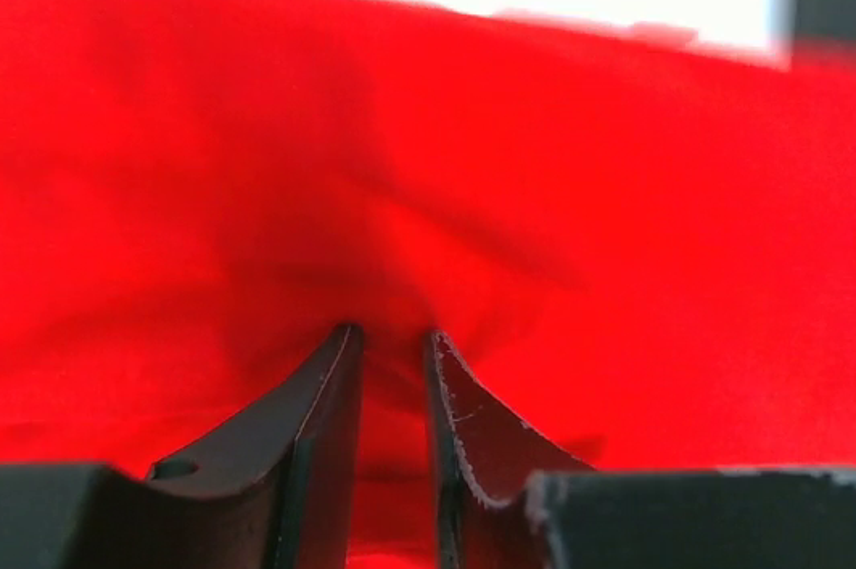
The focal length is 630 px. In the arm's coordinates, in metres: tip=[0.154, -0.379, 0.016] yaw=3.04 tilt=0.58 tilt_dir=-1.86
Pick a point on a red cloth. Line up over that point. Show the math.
Red cloth: at (169, 172)
Going straight down, the gripper lands at: (390, 341)
Error right in the picture ≈ -0.045 m
Error up in the picture ≈ 0.042 m
Picture right, in the arm's axes = (cos(yaw), sin(yaw)) = (cos(3.04), sin(3.04)) = (-0.995, 0.101)
Picture up, in the arm's axes = (-sin(yaw), cos(yaw)) = (-0.101, -0.995)
Move = error right × picture right + error up × picture up = -0.045 × (-0.995, 0.101) + 0.042 × (-0.101, -0.995) = (0.041, -0.046) m
New position = tip + move = (0.154, -0.379) + (0.041, -0.046) = (0.195, -0.425) m
Length of the move = √(0.041² + (-0.046)²) = 0.062 m
Lined up to begin with (within 0.02 m)? 0.062 ≥ 0.02, so no
